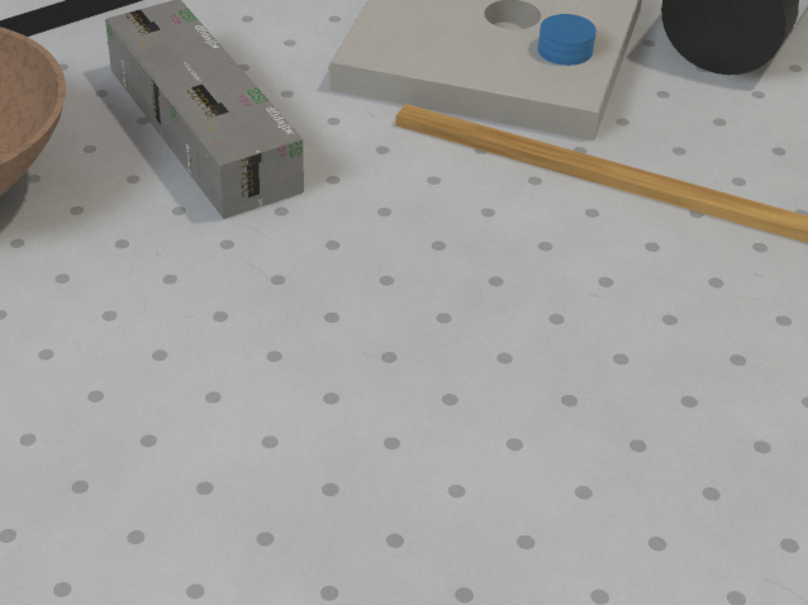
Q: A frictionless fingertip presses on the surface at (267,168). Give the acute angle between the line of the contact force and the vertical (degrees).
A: 90°
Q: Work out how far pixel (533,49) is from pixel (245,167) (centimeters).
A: 12.7 cm
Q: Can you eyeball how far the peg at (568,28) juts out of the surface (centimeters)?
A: 0.9 cm
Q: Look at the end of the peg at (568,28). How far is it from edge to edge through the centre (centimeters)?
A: 2.0 cm
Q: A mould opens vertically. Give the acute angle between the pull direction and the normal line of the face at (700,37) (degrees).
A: 90°
